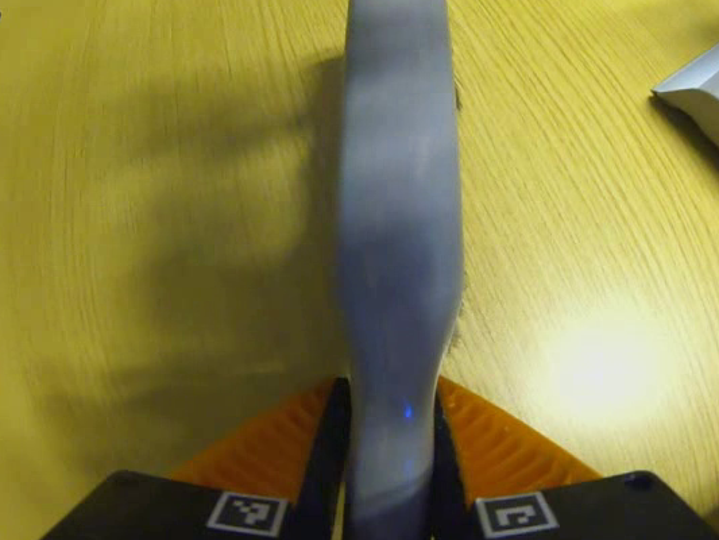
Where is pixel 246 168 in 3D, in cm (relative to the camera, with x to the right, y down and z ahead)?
(-4.6, -4.5, 16.2)

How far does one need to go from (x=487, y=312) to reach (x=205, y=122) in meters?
0.14

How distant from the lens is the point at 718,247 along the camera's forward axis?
0.425ft

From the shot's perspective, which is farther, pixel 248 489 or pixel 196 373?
pixel 196 373

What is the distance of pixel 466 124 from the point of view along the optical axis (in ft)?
0.50

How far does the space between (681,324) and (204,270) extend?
18.4 cm

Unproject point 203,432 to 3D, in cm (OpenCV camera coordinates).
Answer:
(-6.0, 7.4, 15.0)

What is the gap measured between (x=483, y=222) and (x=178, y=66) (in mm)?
164

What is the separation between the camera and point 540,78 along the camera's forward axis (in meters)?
0.15

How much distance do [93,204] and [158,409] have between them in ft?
0.35

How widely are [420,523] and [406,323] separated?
0.06 meters

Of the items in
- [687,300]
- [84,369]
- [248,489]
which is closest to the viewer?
[248,489]

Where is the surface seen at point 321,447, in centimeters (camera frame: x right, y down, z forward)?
(-1.0, 5.3, 10.4)

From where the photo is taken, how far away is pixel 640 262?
0.443 feet

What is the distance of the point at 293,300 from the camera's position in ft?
0.50

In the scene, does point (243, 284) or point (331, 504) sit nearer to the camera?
point (331, 504)

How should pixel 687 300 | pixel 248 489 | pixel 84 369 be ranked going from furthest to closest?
pixel 84 369
pixel 687 300
pixel 248 489

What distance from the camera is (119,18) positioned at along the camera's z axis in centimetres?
18.8

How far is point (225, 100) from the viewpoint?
168 mm

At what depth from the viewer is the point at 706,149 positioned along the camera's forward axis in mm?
135

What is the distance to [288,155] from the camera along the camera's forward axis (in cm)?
16.1

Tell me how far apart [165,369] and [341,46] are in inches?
6.72
